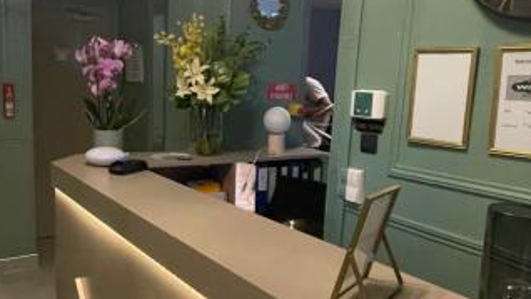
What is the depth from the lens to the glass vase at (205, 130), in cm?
260.0
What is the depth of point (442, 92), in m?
1.856
